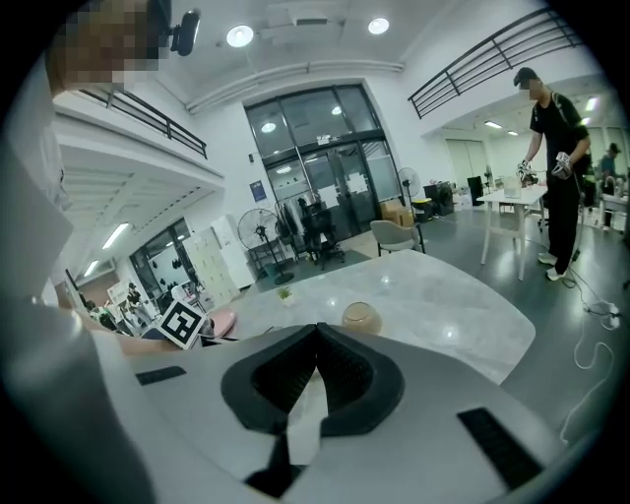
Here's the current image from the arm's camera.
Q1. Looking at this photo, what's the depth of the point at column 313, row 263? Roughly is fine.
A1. Around 309cm.

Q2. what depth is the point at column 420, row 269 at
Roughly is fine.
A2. It's roughly 50cm from the lens.

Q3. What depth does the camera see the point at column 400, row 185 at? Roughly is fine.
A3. Its depth is about 373cm.

